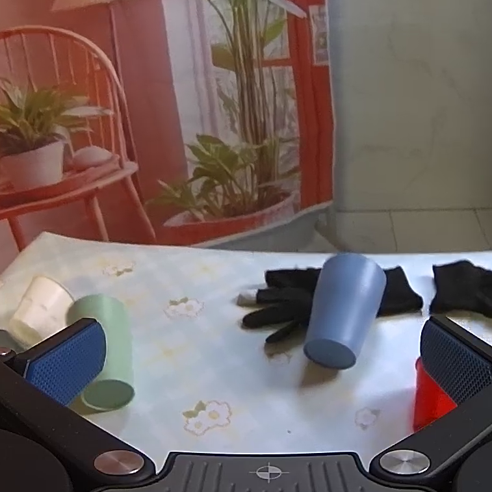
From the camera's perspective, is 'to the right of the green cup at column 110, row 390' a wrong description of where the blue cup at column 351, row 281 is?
no

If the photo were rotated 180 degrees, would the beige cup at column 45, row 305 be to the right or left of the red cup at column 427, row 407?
right

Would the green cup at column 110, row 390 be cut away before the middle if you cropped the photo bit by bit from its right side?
no

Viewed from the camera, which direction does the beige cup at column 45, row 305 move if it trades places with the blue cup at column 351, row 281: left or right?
right

